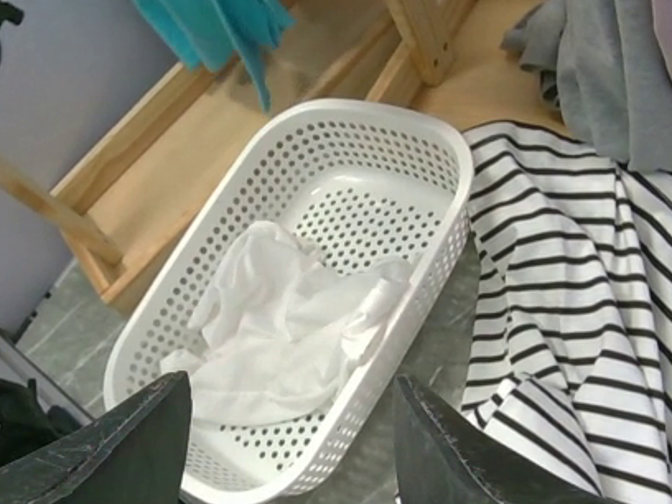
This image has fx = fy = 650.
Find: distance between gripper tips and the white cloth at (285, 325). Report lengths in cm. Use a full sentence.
Measured at the fingertips, my distance to the white cloth at (285, 325) is 41.0 centimeters.

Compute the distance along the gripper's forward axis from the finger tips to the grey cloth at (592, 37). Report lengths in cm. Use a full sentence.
Along the gripper's pointing direction, the grey cloth at (592, 37) lies ahead of the fingertips by 30.1 centimeters.

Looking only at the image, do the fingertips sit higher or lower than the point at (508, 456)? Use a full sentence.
In the image, the fingertips appear higher than the point at (508, 456).

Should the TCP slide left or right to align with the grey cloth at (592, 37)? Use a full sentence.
In the photo, the grey cloth at (592, 37) is found to the right of the gripper.

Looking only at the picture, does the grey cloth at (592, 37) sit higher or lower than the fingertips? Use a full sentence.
The grey cloth at (592, 37) is higher in the picture.

